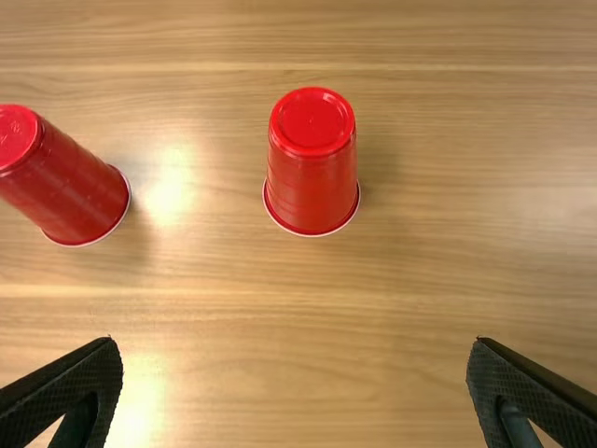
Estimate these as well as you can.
Prompt: Please determine how far apart point (68, 175) and point (301, 288) are.
A. 0.11 m
B. 0.22 m
C. 0.03 m
D. 0.06 m
Response: B

Prompt: Does point (68, 175) fall at a range of less than 0.1 m from the camera?
A. No
B. Yes
Response: A

Prompt: Q: distance between point (395, 400) and point (191, 262)?
A. 0.44 m
B. 0.22 m
Response: B

Prompt: What distance is there between point (162, 276) and point (101, 47)?
A. 0.32 m
B. 0.15 m
C. 0.07 m
D. 0.67 m
Response: A

Prompt: Estimate depth: point (162, 276).
A. 0.59 m
B. 0.34 m
Response: B

Prompt: Which is the closer of the two, point (395, 400) or point (191, 262)?
A. point (191, 262)
B. point (395, 400)
Response: B

